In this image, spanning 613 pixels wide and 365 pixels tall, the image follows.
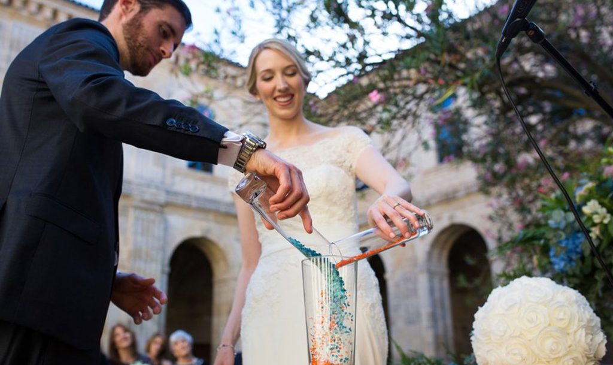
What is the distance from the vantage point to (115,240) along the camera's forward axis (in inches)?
65.3

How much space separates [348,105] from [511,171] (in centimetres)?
278

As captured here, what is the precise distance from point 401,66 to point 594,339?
3.67m

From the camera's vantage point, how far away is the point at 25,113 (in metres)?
1.43

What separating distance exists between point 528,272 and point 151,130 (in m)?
2.27

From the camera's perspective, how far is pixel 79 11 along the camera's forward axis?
544 inches

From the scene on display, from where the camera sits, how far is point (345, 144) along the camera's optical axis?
2.24 metres

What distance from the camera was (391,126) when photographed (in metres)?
5.81

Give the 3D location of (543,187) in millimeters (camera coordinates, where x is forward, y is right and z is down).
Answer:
(6188, 2669, 61)

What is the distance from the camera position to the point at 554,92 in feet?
23.0

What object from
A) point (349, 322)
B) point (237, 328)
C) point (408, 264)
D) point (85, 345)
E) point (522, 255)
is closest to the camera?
point (349, 322)

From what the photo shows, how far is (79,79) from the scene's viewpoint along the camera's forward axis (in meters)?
1.24

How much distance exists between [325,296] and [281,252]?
104cm

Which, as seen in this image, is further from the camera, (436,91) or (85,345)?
(436,91)

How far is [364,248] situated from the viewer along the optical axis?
1.28 metres

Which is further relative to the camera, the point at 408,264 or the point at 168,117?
the point at 408,264

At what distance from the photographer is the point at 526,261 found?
4844 millimetres

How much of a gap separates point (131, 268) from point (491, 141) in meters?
8.97

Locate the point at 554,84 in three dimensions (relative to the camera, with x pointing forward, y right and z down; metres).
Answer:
(5.61, 2.54, -1.00)

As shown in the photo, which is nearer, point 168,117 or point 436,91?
point 168,117

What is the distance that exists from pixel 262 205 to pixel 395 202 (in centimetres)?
32

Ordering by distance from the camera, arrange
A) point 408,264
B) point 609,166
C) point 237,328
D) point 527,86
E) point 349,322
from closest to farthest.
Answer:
point 349,322, point 237,328, point 609,166, point 527,86, point 408,264

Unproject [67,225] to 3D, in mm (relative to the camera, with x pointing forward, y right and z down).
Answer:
(1355, -589, 105)
